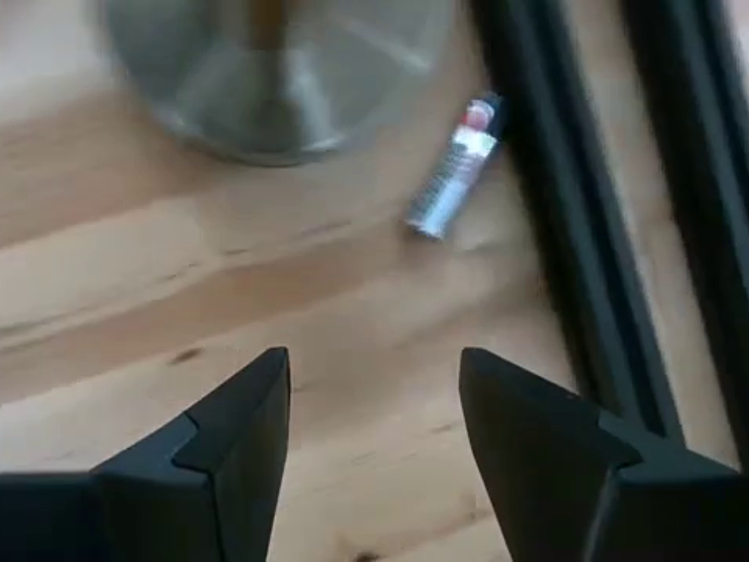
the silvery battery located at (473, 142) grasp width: 1.3 cm
